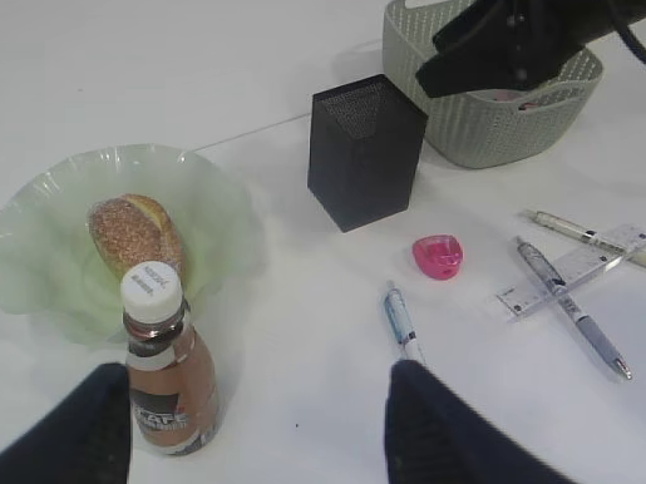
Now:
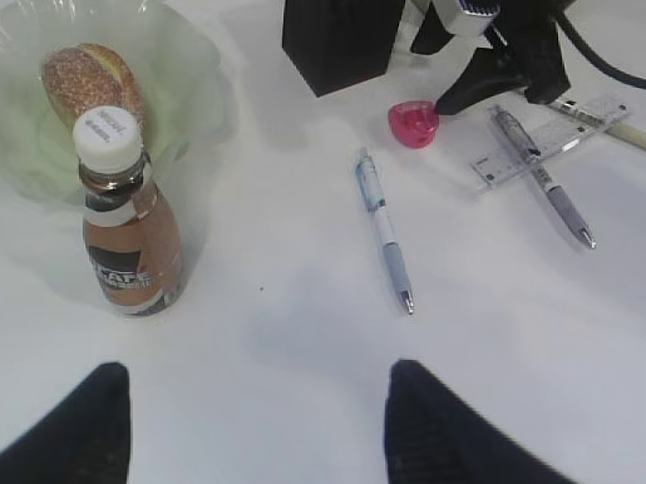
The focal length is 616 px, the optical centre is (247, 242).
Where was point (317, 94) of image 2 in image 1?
[343, 230]
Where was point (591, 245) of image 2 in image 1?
[627, 375]
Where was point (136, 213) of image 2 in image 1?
[175, 358]
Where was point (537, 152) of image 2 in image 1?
[562, 282]
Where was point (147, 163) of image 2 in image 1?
[186, 310]
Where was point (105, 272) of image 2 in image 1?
[145, 414]
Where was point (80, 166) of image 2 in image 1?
[125, 314]
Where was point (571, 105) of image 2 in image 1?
[591, 235]
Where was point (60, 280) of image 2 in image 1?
hidden
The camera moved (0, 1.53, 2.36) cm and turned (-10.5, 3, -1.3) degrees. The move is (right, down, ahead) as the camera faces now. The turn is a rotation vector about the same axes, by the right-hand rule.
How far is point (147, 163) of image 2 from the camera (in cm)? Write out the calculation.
In image 1: (186, 310)
Lens distortion: small
With the camera's turn undone = (186, 310) rotated by (10.5, -3, 1.3) degrees = (153, 195)
Parallax in y = 195 - 163 = 32 px
Pixels from centre = 195 - 242 = -47 px
Depth = (focal length × move down - pixels from centre × move ahead) / parallax = (616 × 1.53 - (-47) × 2.36) / 32 = (942.48 - (-110.92)) / 32 = 1053.4 / 32 = 32.9 cm
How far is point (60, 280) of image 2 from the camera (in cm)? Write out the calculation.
In image 1: hidden, so can't triangulate
Estimated depth ≈ 44.1 cm
